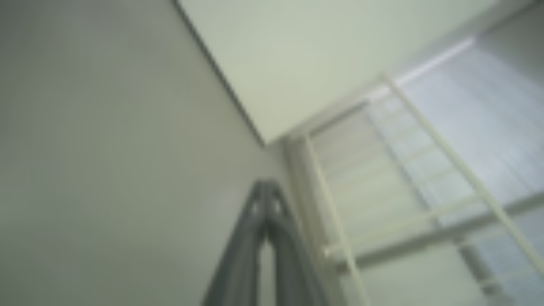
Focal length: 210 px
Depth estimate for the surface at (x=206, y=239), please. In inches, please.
~28.2 inches

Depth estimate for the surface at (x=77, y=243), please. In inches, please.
~17.6 inches

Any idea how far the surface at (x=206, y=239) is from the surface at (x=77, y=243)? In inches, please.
~14.1 inches

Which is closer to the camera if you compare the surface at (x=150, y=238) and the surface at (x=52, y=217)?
The surface at (x=52, y=217)

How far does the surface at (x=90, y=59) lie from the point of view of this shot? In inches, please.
~28.2 inches

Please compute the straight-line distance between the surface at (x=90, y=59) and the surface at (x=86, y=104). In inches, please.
~8.5 inches

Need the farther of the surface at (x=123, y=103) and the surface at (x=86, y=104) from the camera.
The surface at (x=123, y=103)

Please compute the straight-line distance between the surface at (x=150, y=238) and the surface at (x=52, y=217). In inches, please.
~8.9 inches

